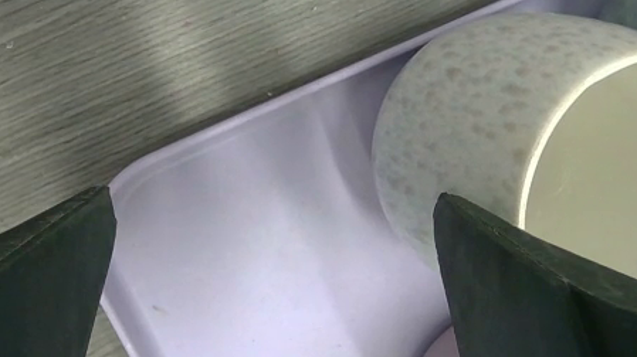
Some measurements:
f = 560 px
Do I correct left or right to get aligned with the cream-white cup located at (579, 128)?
right
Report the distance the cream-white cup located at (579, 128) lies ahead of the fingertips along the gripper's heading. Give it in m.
0.044 metres
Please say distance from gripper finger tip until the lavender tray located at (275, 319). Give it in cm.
9.0 centimetres
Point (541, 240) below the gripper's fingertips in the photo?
yes
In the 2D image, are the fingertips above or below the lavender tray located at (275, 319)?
above
